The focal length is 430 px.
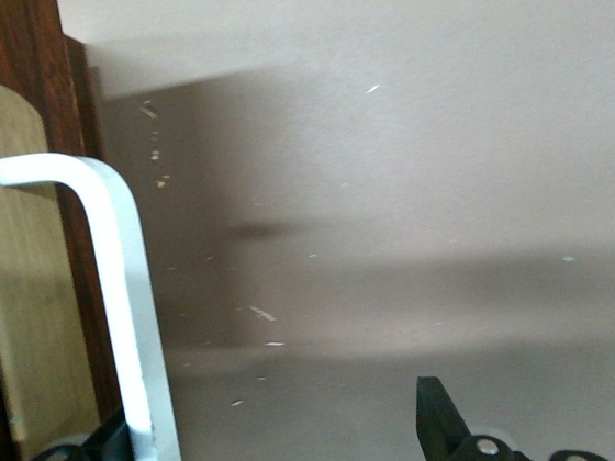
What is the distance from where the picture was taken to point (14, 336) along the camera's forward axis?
0.421ft

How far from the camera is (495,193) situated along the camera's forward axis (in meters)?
0.231

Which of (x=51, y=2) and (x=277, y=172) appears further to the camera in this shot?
(x=277, y=172)

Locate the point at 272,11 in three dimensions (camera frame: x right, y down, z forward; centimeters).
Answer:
(-2.0, -12.5, 24.3)

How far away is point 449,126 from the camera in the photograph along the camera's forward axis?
0.231 meters

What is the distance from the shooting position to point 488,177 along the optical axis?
0.230 meters

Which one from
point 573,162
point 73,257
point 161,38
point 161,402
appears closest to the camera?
point 161,402

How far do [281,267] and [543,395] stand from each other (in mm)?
171

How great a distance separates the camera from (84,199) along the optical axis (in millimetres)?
118

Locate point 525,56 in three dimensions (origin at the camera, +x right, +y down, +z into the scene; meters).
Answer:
(0.114, -0.091, 0.219)

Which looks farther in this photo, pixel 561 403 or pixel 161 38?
pixel 161 38

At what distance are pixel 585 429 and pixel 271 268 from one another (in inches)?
8.11

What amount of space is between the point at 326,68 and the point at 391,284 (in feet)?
0.426

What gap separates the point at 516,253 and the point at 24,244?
227mm

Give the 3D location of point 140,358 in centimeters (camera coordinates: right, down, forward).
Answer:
(-4.6, 3.5, 11.7)

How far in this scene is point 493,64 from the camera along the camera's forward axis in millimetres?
222

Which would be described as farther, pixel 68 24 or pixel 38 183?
pixel 68 24

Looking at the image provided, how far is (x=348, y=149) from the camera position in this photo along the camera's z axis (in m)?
0.245

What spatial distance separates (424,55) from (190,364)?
239mm

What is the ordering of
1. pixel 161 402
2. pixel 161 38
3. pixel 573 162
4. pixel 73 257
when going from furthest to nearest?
1. pixel 161 38
2. pixel 573 162
3. pixel 73 257
4. pixel 161 402

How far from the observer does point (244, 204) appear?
0.860 ft

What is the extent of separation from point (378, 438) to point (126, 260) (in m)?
0.214

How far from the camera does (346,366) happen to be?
0.860 feet
